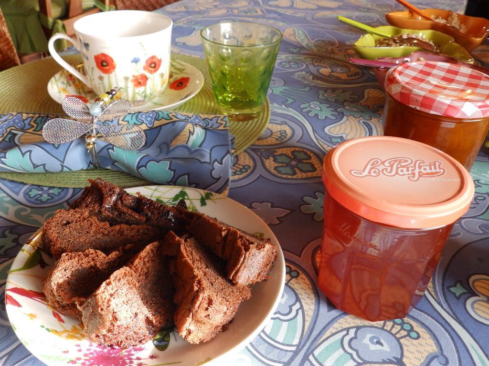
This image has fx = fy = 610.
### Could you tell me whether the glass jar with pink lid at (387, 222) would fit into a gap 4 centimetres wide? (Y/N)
N.

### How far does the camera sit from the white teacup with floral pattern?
53.0 centimetres.

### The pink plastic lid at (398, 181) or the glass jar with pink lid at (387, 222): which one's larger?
The glass jar with pink lid.

